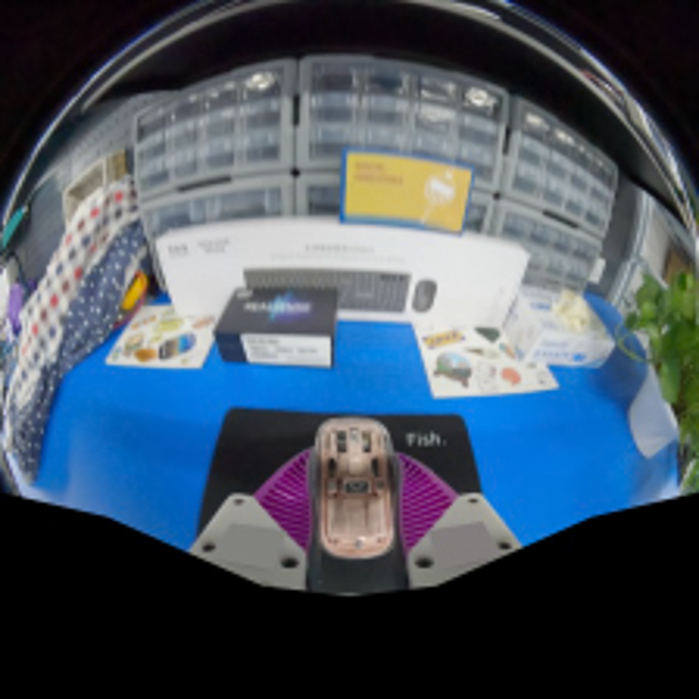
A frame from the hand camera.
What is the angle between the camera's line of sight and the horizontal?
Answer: Approximately 44°.
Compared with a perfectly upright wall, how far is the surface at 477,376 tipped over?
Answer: Approximately 89°.
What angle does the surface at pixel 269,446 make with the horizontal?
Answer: Approximately 1°.
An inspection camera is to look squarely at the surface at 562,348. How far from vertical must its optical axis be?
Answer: Approximately 90°.
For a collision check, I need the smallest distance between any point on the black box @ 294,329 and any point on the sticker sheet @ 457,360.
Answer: Approximately 11.3 centimeters.
